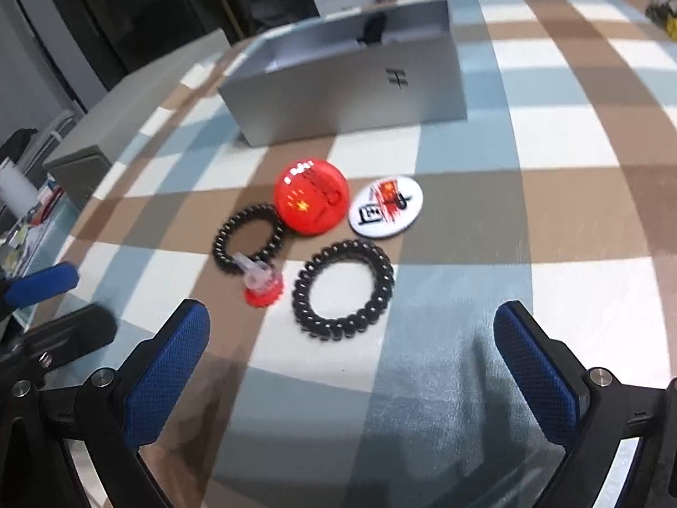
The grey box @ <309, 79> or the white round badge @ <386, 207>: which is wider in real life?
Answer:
the grey box
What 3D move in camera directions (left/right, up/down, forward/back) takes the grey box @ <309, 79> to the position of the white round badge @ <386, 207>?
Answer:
0.048 metres right / 0.087 metres down / 0.043 metres back
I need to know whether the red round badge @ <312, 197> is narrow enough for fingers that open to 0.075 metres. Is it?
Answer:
yes
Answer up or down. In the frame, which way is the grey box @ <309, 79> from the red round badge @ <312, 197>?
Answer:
up
